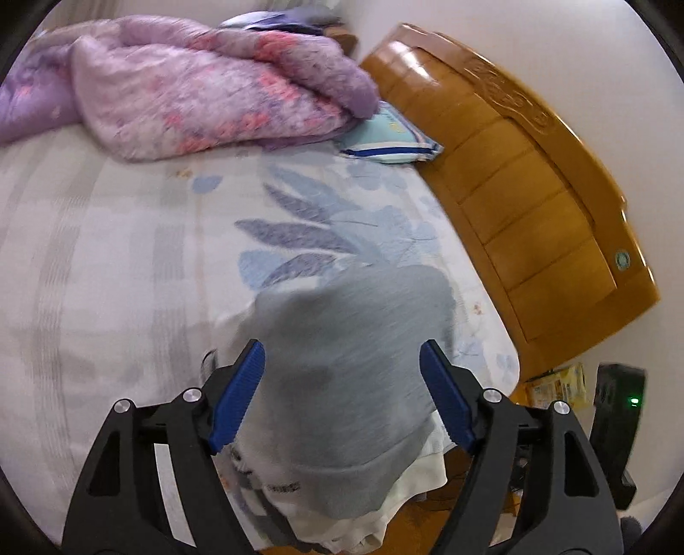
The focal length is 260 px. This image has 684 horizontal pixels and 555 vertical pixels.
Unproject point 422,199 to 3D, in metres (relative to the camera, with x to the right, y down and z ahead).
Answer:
(0.278, -0.279, 0.887)

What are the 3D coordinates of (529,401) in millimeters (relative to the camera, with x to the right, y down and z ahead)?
(682, 459, 707)

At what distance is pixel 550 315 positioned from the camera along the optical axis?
25.68 inches

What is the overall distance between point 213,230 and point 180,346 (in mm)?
219

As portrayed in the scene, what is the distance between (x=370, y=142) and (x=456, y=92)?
0.496 metres

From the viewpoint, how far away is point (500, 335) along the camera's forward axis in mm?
724

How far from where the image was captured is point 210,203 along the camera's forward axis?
1.501 ft

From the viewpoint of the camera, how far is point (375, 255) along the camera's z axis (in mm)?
608

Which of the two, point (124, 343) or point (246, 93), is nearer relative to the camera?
point (124, 343)

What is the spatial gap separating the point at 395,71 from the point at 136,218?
1335 mm

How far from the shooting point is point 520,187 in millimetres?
709

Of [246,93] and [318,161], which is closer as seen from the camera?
[246,93]

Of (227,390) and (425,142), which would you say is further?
(425,142)

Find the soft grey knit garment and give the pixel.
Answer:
[342, 384]

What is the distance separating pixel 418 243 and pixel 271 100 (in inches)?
21.81

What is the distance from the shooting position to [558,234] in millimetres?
624

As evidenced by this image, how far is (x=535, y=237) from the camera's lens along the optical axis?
2.256 feet

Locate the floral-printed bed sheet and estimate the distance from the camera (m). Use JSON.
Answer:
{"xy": [128, 255], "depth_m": 0.322}

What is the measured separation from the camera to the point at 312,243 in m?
0.533
